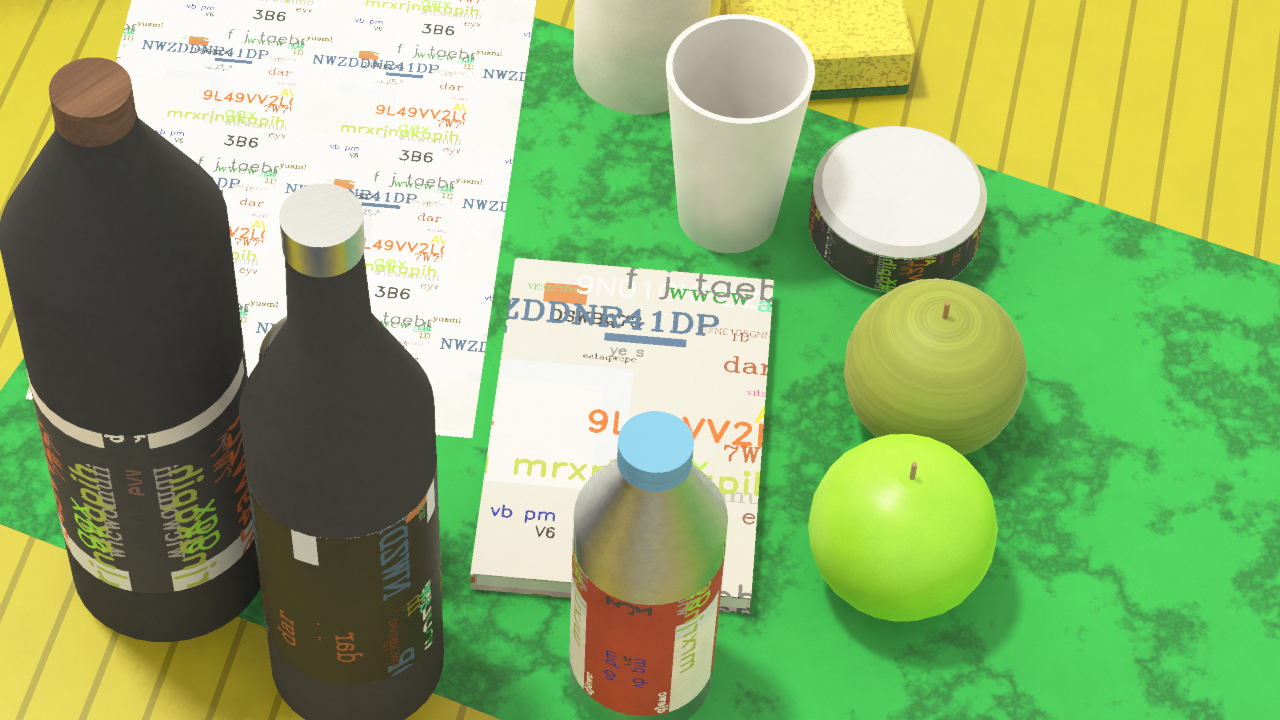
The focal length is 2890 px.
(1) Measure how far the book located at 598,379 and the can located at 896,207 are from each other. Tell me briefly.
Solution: roughly 0.17 m
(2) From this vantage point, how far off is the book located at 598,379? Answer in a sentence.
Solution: I'd say 1.36 m.
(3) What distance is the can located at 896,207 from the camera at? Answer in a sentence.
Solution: It's about 1.40 m away.
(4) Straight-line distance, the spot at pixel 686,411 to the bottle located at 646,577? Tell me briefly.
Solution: Roughly 0.20 m.
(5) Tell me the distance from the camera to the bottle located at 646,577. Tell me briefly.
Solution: 1.16 m or so.
